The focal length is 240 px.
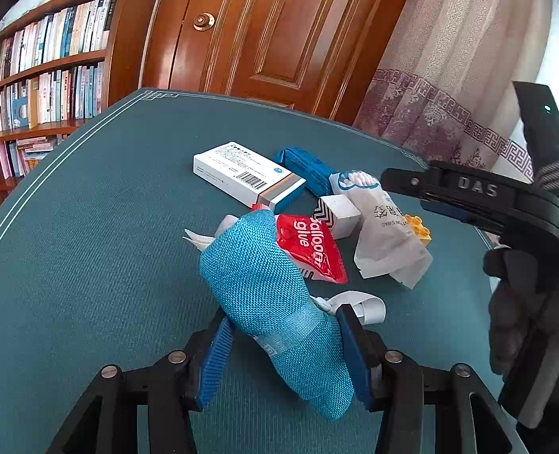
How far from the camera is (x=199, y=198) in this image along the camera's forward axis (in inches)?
8.50

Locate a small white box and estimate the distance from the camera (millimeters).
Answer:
(341,211), 208 millimeters

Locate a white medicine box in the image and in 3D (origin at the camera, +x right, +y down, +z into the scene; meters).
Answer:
[246, 174], at (-0.031, -0.051, 0.228)

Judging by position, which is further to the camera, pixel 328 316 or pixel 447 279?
pixel 447 279

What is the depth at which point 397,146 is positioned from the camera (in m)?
0.574

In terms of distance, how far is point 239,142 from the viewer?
32.1 centimetres

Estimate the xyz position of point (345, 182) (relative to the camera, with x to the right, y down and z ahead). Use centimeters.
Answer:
(6.6, -4.5, 23.7)

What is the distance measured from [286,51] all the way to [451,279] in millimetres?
857

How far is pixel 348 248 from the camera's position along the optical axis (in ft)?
0.731

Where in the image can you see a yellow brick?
(419, 227)

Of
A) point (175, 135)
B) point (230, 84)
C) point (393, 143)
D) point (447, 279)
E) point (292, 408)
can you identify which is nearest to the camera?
point (292, 408)

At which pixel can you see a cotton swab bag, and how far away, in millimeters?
(385, 237), 190 millimeters

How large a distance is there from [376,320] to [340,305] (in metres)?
0.029

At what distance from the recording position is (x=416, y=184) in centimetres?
14.6

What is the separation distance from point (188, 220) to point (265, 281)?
0.396ft

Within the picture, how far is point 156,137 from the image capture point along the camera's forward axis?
0.281 m

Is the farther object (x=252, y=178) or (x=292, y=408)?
(x=252, y=178)

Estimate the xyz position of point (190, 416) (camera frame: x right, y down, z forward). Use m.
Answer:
(-0.047, 0.095, 0.090)

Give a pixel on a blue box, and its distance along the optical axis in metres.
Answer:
[306, 166], 0.271 metres

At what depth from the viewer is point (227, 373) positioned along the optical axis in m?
0.115

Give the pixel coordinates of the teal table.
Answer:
(88, 245)

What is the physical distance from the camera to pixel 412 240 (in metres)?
0.183

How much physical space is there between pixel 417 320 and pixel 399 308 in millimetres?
21
